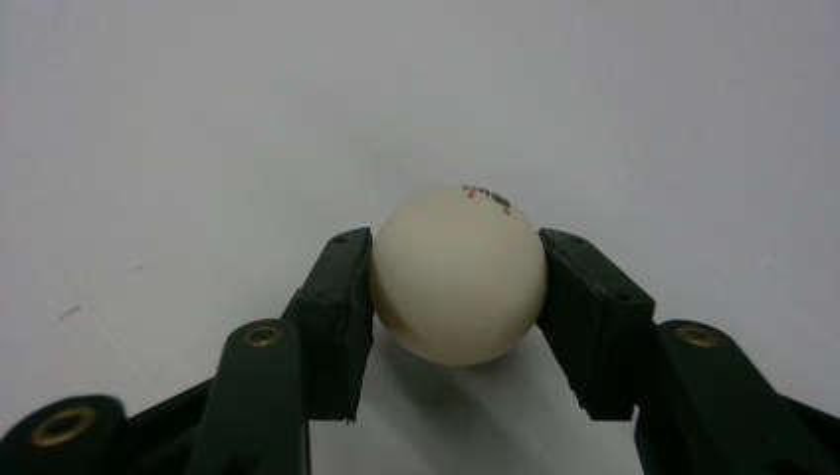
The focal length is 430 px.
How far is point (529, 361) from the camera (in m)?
0.12
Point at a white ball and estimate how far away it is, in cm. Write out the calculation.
Location: (456, 274)
Edges: (458, 187), (458, 365)
Apparent size = 365 - 187 = 178 px
Real size ~ 3.3 cm
Distance = focal length * real size / apparent size = 430 * 3.3 / 178 = 8.0 cm
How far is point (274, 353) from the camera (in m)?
0.06
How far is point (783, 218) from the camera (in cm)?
14.4
